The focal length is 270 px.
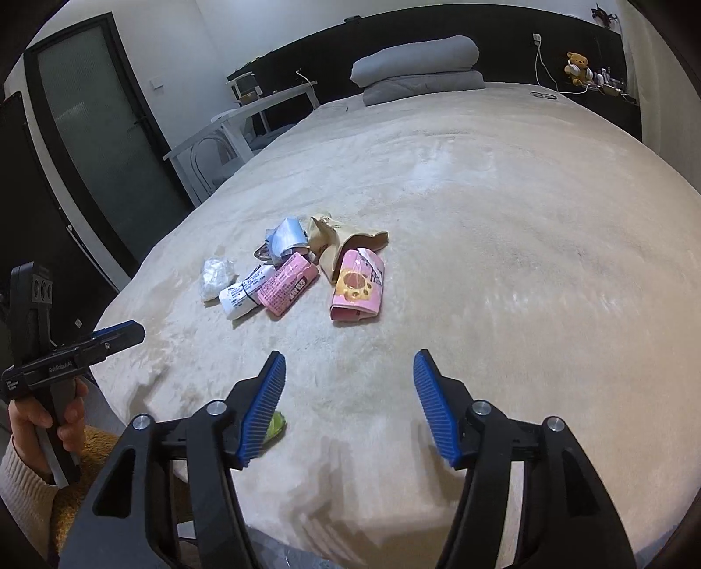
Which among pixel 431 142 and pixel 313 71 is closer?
pixel 431 142

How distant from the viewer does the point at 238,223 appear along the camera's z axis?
44.1 centimetres

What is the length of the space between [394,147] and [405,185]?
0.19m

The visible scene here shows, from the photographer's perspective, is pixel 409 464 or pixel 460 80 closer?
pixel 409 464

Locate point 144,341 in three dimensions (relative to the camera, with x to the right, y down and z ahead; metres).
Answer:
(-0.321, 0.080, 0.334)

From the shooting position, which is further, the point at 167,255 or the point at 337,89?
the point at 337,89

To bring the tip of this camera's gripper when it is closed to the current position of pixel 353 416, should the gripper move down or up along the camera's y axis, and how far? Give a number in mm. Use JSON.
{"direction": "down", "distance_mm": 59}

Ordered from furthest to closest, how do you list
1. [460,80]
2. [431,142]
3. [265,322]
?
[460,80]
[431,142]
[265,322]

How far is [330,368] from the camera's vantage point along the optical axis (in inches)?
8.49

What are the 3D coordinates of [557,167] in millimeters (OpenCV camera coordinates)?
(349, -205, 309)

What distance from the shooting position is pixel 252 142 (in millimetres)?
1741

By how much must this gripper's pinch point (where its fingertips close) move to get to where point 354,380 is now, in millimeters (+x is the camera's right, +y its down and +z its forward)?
(5, 34, 74)

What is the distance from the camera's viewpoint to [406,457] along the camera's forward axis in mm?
156

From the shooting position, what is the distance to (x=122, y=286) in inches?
39.65

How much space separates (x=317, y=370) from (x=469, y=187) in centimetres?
29.5

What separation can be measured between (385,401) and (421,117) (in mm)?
627

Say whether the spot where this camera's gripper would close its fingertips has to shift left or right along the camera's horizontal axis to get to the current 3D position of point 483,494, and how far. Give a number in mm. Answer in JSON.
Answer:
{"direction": "right", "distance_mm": 31}

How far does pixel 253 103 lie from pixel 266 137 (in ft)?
2.48

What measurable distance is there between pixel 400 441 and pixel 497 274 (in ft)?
0.56

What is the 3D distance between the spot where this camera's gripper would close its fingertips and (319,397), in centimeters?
9.4

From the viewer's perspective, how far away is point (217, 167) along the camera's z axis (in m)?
1.49

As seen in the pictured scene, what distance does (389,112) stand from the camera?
0.84 m

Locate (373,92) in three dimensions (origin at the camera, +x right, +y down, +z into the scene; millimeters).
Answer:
(136, -1007, 1089)

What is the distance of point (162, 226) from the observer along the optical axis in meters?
1.30

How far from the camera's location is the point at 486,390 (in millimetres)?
167

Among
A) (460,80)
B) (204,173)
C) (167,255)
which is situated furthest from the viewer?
(204,173)

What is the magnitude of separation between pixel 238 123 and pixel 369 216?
1.09 metres
